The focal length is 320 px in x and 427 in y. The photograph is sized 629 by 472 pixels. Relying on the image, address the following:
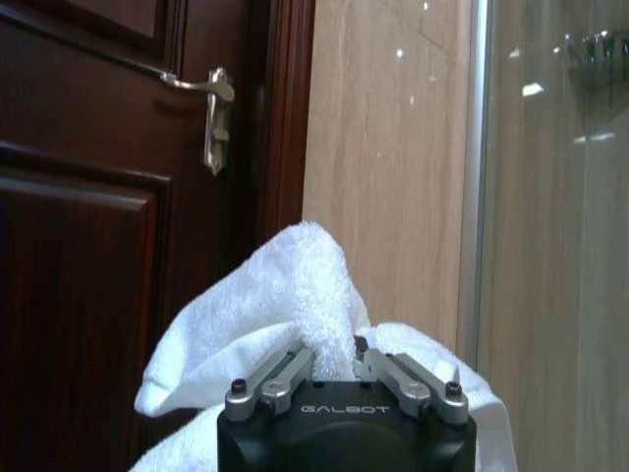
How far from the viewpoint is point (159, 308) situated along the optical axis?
0.537 meters

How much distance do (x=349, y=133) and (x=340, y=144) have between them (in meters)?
0.028

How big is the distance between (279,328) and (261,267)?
35 mm

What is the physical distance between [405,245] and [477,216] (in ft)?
0.781

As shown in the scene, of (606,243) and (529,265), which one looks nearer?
(529,265)

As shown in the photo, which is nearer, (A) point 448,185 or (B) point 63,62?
(B) point 63,62

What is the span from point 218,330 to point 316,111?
439mm

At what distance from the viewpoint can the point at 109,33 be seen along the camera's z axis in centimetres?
50.1

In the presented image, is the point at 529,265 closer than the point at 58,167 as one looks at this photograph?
No

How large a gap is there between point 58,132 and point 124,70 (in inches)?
4.71

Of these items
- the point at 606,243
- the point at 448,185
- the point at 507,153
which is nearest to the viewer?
the point at 448,185

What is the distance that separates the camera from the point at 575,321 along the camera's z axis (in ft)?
4.081

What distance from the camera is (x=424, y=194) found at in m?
0.737

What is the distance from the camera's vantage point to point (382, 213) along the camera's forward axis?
26.34 inches

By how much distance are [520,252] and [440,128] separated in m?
0.478

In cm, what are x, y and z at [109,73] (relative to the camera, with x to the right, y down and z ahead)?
(-33.2, -19.5, 50.0)

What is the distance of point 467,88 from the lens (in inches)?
32.83

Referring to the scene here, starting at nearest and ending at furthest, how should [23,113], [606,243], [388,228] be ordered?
[23,113], [388,228], [606,243]

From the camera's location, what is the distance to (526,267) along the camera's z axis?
1.030m

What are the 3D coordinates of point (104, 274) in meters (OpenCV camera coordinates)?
(-0.338, 0.044, 0.497)

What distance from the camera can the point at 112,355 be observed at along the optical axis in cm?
50.3

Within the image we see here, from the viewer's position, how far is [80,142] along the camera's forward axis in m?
0.480

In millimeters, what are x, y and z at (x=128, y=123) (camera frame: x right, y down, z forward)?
(-310, -139, 513)
